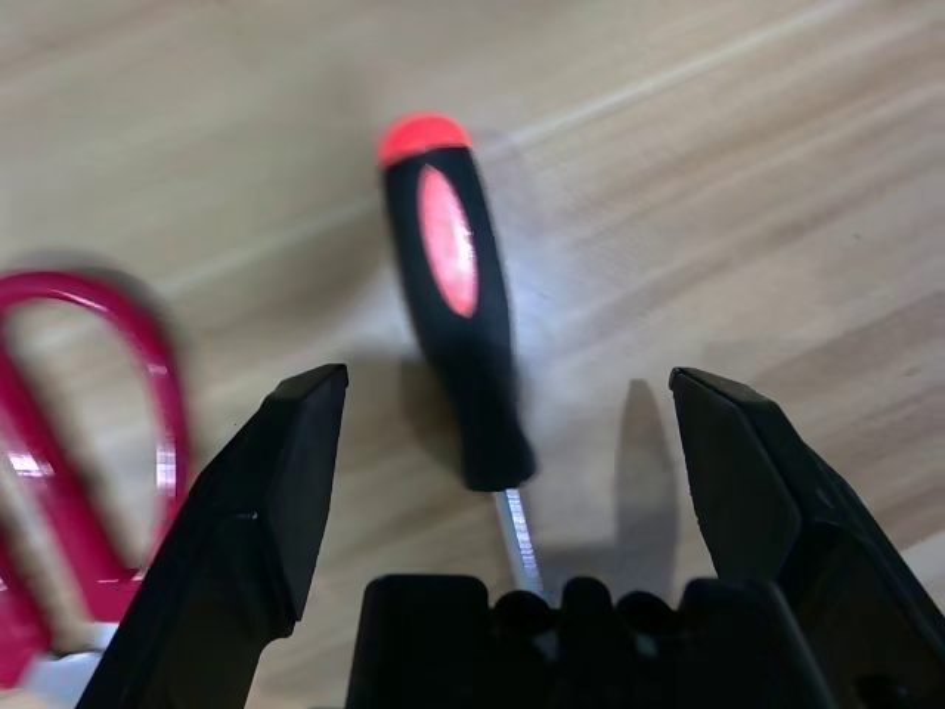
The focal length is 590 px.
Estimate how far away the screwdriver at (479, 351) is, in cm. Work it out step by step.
Actual span ≈ 2.0 cm
Edge pixels: (430, 364), (512, 344)
Span in pixels = √((512 - 430)² + (364 - 344)²) = 84 px
Depth = focal length × actual span / span in pixels = 590 × 2.0 / 84 = 14.0 cm
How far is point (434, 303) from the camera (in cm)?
13.1
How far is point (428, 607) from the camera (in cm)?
6.2
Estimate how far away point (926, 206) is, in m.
0.147
